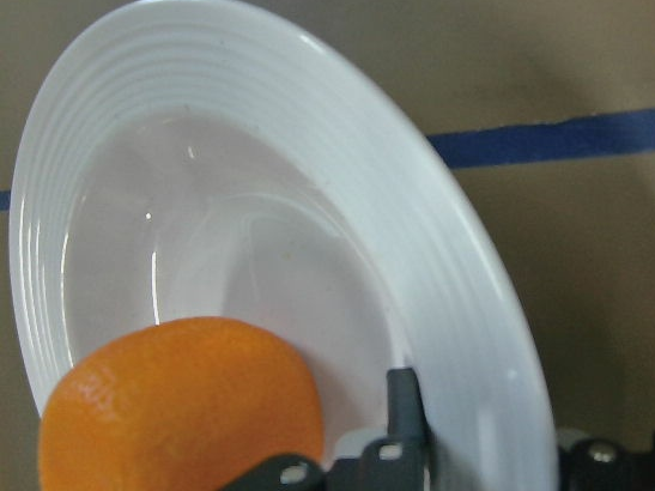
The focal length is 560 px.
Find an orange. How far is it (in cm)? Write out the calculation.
Position in the image: (182, 404)
Endpoints: (47, 404), (319, 404)
Size in pixels = 319 − 47 = 272 px
Real size ≈ 7.2 cm
Depth = focal length × real size / size in pixels = 560 × 7.2 / 272 = 14.8 cm
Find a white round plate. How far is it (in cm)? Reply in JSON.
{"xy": [213, 167], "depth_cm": 16.4}
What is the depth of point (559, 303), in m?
0.141
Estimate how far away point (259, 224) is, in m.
0.172
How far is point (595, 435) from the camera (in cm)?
14.1
